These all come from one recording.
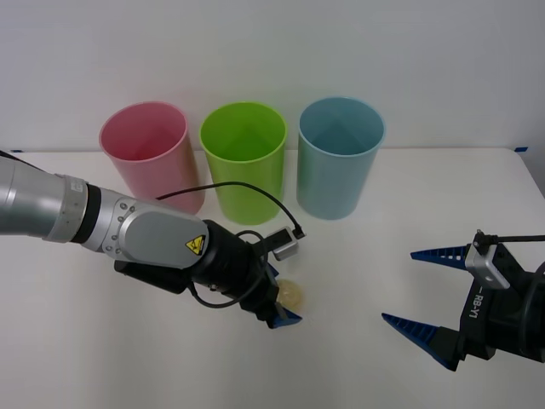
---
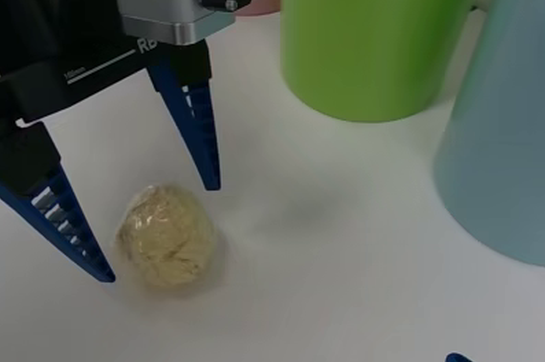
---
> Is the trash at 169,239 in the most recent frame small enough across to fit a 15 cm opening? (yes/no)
yes
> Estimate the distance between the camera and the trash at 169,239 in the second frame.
33.6 cm
